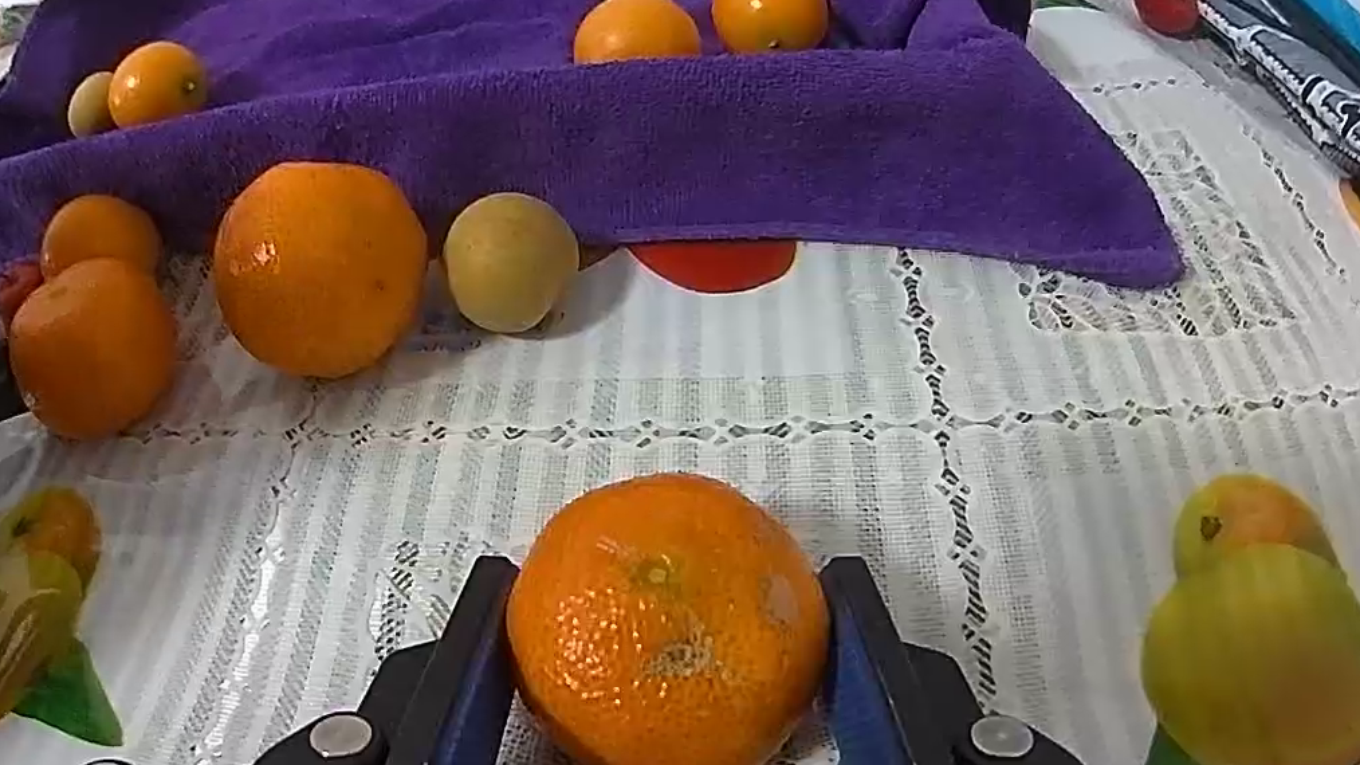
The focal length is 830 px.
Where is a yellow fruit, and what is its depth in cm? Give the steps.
Position in the image: (513, 248)
Endpoints: (469, 319), (543, 201)
Size in the image = √((543 - 469)² + (319 - 201)²) = 139 px
True size ≈ 2.7 cm
Depth = focal length × true size / size in the image = 830 × 2.7 / 139 = 16.1 cm
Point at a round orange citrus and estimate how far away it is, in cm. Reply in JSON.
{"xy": [668, 618], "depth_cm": 9.2}
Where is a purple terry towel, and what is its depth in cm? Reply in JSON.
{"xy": [393, 24], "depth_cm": 25.0}
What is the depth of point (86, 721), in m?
0.109
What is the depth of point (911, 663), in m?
0.085
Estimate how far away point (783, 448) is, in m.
0.145
